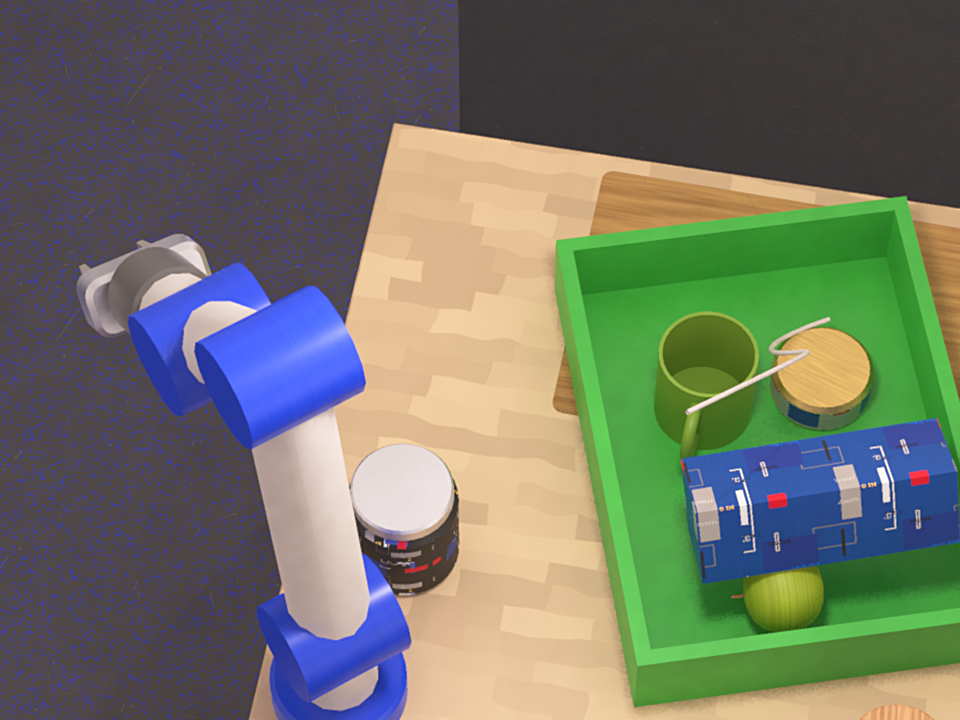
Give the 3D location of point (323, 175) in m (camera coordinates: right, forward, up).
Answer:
(-0.187, 3.953, 0.221)

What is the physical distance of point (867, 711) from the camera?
263.1 cm

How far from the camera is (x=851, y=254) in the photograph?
2.839 m

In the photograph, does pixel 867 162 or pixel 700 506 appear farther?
pixel 867 162

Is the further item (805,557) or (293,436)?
(805,557)

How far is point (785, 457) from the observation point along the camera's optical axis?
261.3 centimetres

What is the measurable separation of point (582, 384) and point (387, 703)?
0.315 m

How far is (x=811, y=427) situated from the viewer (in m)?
2.755

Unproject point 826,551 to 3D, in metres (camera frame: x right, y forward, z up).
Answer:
(0.273, 2.605, -0.151)

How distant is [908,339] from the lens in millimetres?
2800

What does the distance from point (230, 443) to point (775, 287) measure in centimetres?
108.3

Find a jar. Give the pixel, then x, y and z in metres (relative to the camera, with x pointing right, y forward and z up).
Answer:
[407,516], at (-0.057, 2.603, -0.123)

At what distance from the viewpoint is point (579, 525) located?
2.718 metres

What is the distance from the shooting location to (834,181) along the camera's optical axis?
3.489m

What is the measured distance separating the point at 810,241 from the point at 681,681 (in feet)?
1.403

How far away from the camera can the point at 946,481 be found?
2.578 metres

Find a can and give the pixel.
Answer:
[823, 379]

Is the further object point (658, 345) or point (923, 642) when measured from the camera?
point (658, 345)

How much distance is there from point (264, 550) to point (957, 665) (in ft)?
3.975
